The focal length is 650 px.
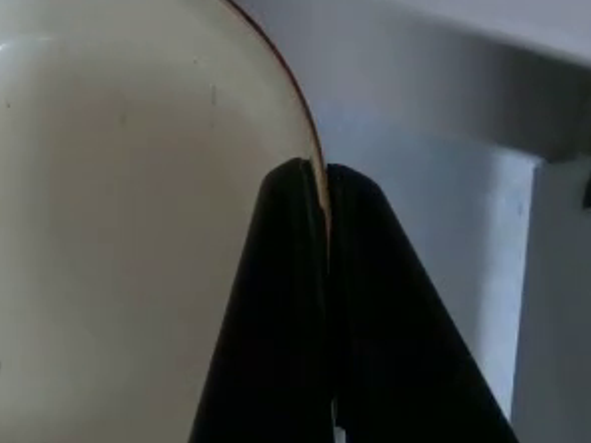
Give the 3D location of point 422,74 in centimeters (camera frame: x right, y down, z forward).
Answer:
(11.0, -12.8, 57.2)

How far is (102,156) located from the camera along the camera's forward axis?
0.551 feet

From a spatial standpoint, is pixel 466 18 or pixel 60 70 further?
pixel 466 18

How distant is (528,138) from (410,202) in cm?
14.4

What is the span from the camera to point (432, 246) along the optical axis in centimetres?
67.5

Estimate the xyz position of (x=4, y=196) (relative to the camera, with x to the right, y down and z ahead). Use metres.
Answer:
(-0.078, -0.007, 0.173)

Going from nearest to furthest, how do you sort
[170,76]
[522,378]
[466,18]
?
[170,76]
[466,18]
[522,378]

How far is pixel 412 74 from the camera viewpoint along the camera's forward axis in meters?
0.572

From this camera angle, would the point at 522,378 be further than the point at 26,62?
Yes

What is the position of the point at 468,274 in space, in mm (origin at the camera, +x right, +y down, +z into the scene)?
(178, 54, 685)

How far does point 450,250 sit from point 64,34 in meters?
0.563

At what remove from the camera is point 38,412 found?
165 mm

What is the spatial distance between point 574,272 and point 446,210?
173mm

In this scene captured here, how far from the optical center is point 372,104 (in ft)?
1.896

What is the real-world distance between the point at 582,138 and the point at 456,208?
0.464 ft

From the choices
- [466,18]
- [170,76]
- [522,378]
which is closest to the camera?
[170,76]

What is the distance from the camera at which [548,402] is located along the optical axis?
0.519 metres

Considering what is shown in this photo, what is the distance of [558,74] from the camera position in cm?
57.0

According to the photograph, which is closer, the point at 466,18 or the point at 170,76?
the point at 170,76

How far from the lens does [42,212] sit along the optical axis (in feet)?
0.562

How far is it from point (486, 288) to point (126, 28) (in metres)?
0.587

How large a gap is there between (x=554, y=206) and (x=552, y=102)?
9.0cm

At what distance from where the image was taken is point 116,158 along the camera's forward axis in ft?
0.548
